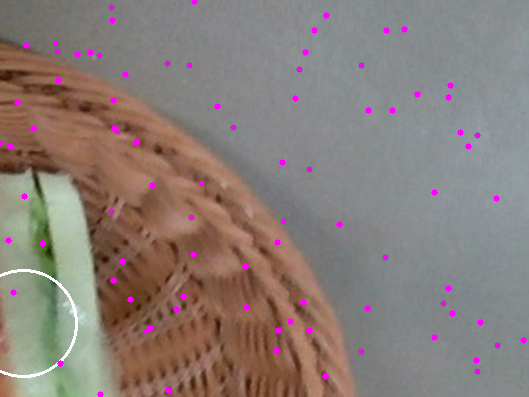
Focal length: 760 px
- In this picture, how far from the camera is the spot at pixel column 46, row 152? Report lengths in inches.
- 9.5 in
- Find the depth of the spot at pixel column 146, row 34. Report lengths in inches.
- 10.4 in
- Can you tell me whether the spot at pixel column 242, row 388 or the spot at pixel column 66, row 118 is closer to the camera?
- the spot at pixel column 66, row 118
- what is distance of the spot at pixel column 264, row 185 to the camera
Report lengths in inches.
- 11.0 in
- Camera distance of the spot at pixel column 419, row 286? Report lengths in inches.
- 11.6 in
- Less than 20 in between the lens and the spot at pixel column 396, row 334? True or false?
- true
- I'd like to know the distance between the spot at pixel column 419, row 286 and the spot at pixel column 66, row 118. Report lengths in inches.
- 5.9 in
